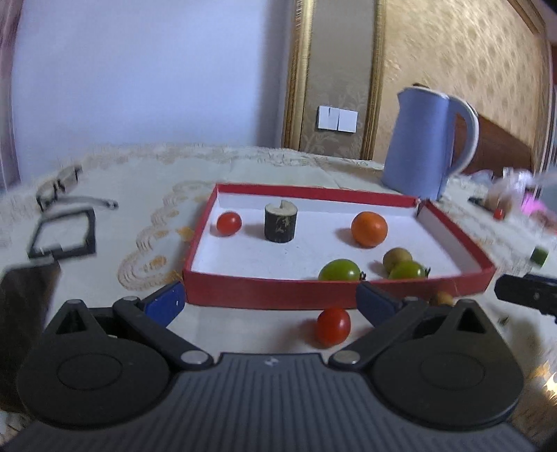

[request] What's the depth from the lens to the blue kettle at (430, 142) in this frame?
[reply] About 430 millimetres
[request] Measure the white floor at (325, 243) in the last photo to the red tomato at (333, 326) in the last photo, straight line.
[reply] About 137 millimetres
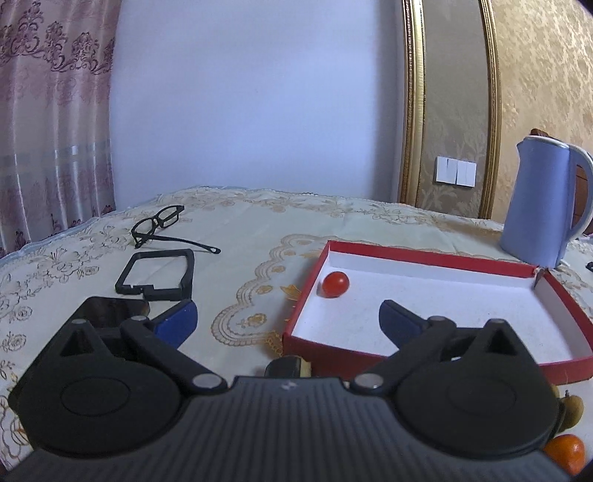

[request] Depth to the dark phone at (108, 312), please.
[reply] About 215 millimetres
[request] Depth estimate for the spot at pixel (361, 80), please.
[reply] About 868 millimetres
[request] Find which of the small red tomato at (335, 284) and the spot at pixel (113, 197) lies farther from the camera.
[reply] The spot at pixel (113, 197)
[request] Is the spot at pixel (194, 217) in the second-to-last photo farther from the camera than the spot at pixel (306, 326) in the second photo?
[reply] Yes
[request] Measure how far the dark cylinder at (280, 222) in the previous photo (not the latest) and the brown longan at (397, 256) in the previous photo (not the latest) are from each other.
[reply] About 125 millimetres
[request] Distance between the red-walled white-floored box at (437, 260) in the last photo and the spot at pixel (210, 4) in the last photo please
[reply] About 1201 millimetres
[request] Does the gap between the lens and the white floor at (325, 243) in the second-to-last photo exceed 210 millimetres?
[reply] Yes
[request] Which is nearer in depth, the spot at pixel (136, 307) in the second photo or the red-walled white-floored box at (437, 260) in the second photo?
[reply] The spot at pixel (136, 307) in the second photo
